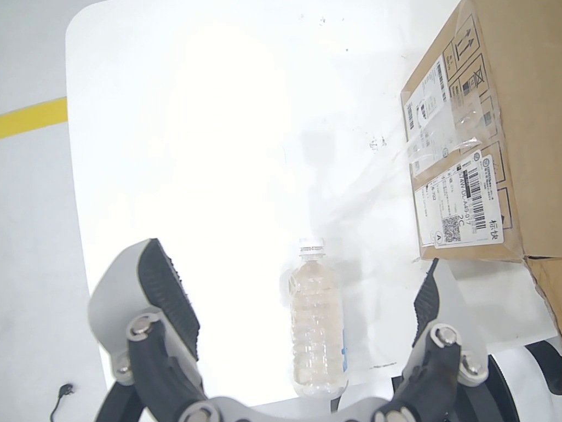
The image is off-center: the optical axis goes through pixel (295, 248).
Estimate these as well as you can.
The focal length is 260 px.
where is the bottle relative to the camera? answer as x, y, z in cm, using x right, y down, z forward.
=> (2.4, 13.5, 27.8)
